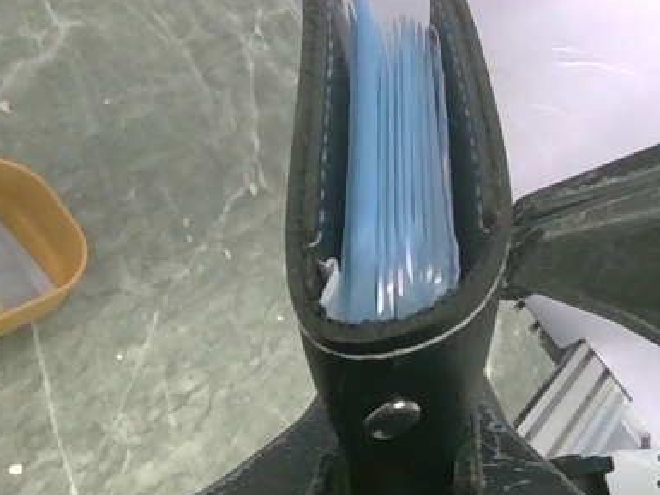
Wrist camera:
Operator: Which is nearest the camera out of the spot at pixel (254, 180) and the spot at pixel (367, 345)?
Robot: The spot at pixel (367, 345).
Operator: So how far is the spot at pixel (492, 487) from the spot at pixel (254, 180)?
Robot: About 61.0 cm.
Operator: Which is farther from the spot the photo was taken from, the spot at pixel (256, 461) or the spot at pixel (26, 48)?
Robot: The spot at pixel (26, 48).
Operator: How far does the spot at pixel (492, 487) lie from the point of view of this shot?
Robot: About 8.0 cm.
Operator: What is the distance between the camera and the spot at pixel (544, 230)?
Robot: About 12.5 cm.
